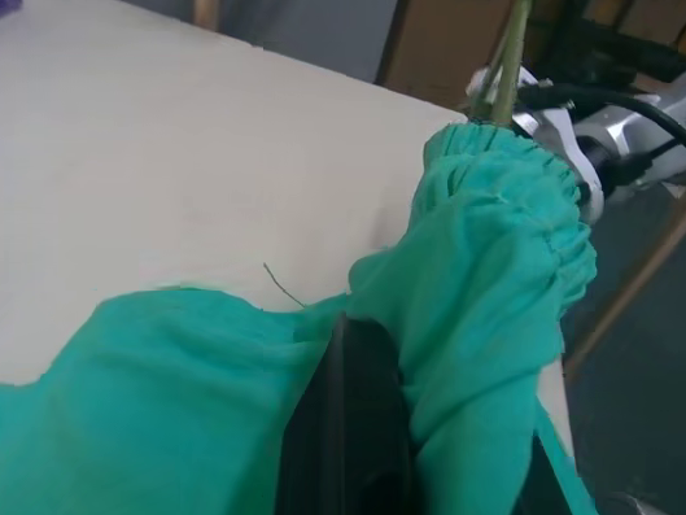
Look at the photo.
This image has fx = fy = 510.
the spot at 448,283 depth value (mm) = 74
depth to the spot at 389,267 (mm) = 85
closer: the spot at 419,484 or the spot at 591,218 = spot at 419,484
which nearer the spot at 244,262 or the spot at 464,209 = spot at 464,209
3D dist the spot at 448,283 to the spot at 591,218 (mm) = 232
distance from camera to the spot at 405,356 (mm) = 74
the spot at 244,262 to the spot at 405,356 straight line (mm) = 280
